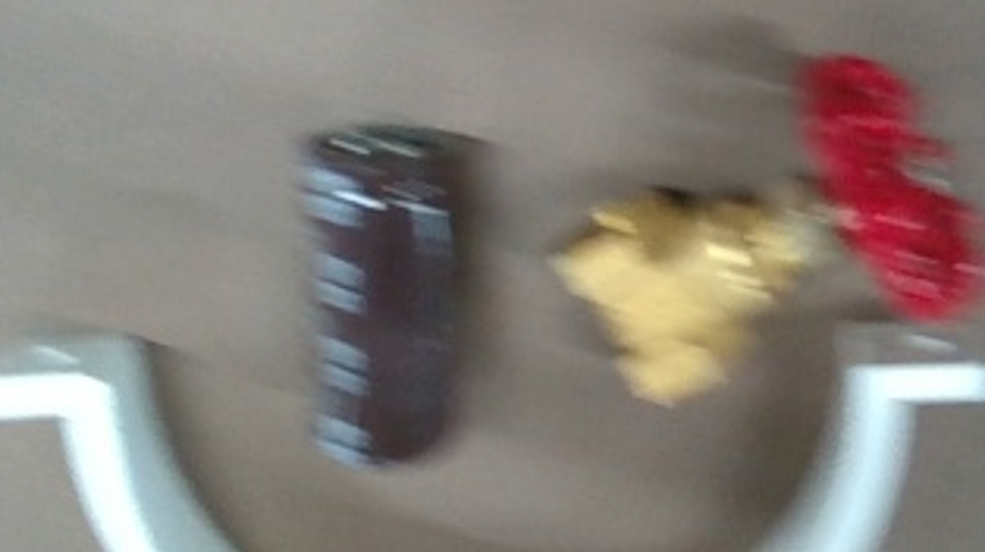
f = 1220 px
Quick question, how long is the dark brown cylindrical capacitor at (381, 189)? Approximately 65 millimeters.
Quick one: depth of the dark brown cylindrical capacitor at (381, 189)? Looks like 221 millimeters.
